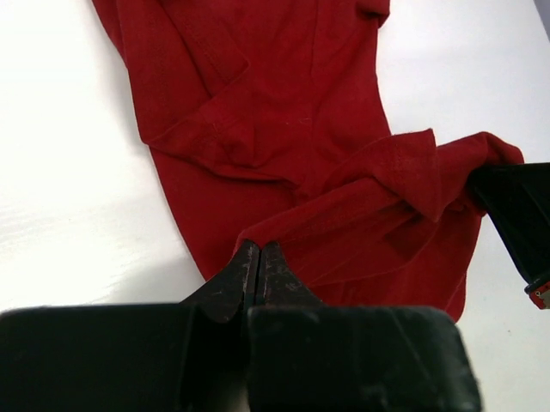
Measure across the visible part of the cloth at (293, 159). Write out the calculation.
Physical size: about 23.1 cm
Edge pixels: (154, 159), (522, 159)
Size in the image = 522 - 154 = 368 px
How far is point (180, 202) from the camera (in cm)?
23.7
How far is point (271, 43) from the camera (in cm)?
27.8
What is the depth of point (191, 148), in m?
0.233
